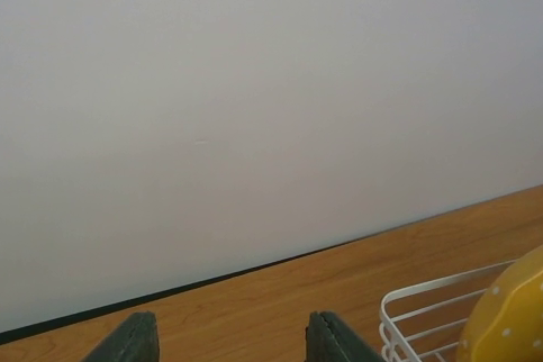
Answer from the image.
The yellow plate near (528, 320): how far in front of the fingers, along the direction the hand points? roughly 19.0 cm
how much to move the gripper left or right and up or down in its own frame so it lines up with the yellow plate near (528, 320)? 23.1 cm right / 16.8 cm down
